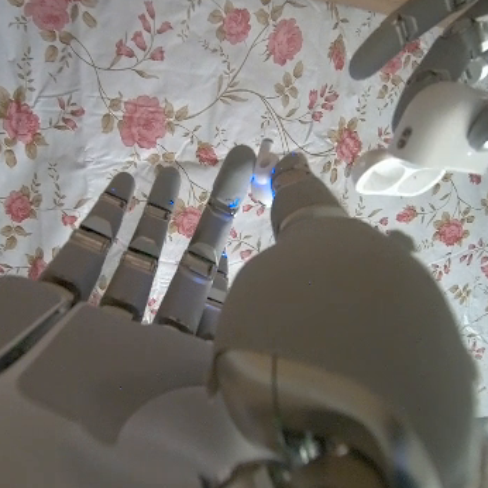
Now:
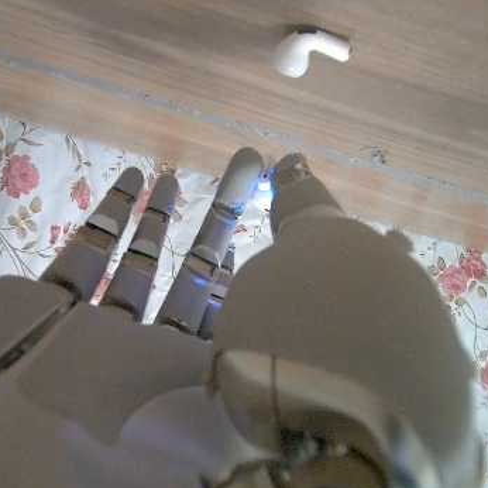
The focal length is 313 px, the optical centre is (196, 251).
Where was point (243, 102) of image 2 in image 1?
out of view
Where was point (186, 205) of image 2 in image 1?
[98, 3]
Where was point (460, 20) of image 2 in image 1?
out of view
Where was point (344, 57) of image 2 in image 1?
out of view
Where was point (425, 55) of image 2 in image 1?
out of view
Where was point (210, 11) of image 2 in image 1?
out of view
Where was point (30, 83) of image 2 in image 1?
out of view
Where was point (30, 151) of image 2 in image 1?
out of view
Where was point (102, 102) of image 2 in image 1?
out of view
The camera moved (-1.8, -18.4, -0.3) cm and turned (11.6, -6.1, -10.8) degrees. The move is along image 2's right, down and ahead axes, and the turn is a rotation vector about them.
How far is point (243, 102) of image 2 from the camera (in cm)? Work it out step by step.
In image 1: out of view, so can't triangulate
Depth by eye ≈ 22.1 cm
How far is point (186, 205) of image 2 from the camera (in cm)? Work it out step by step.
In image 1: (98, 3)
Lens distortion: small, but non-square pixels can throw off triangulation
Depth by eye ≈ 54.9 cm
